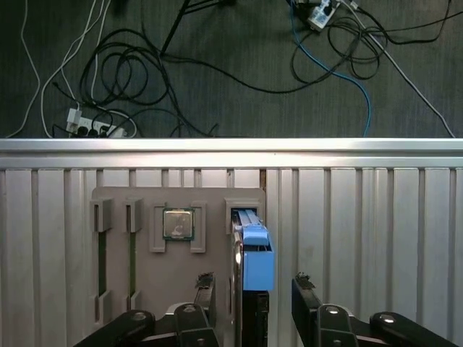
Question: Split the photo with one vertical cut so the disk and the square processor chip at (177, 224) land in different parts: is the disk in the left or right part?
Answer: right

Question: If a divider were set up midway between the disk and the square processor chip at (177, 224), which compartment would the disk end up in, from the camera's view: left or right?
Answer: right

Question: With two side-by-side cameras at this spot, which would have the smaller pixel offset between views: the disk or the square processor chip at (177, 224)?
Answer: the square processor chip

